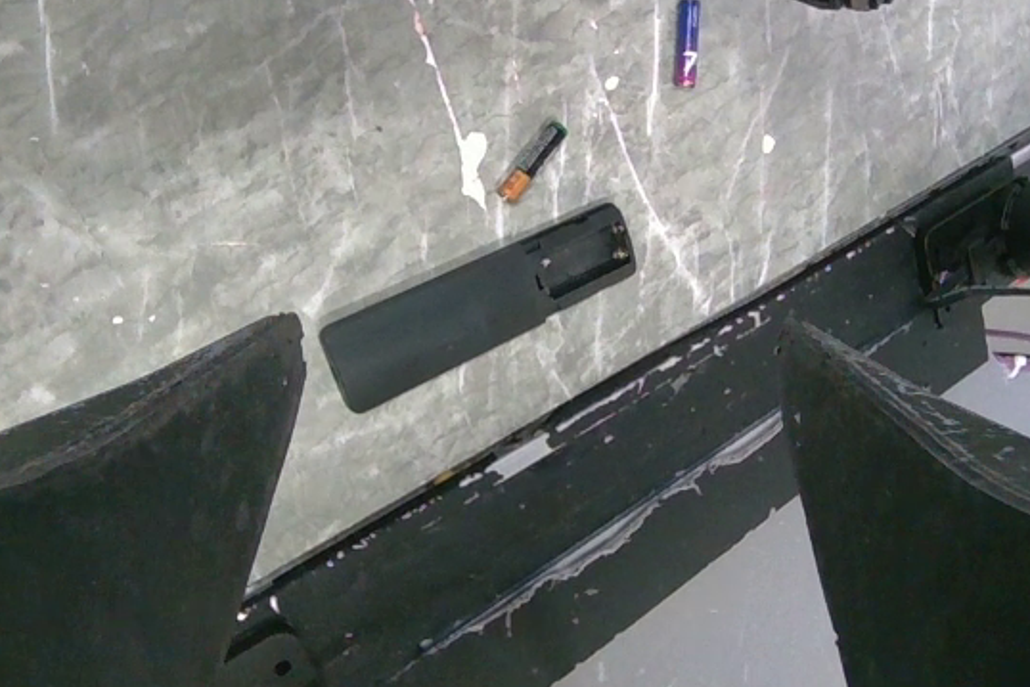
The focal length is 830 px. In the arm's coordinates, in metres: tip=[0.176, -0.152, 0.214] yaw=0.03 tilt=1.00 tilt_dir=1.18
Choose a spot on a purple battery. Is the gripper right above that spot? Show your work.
Purple battery: at (688, 4)
Going straight down, the gripper lands at: (279, 274)
Error right in the image ≈ 0.195 m
Error up in the image ≈ 0.132 m
Image right, in the arm's axes = (cos(yaw), sin(yaw)) = (cos(0.03), sin(0.03)) = (1.000, 0.030)
Image up, in the arm's axes = (-sin(yaw), cos(yaw)) = (-0.030, 1.000)
Move = error right × image right + error up × image up = 0.195 × (1.000, 0.030) + 0.132 × (-0.030, 1.000) = (0.191, 0.138) m
Goal = tip + move = (0.176, -0.152) + (0.191, 0.138) = (0.367, -0.014) m
Distance to move = √(0.191² + 0.138²) = 0.236 m
Lined up (within 0.02 m)? 0.236 ≥ 0.02, so no
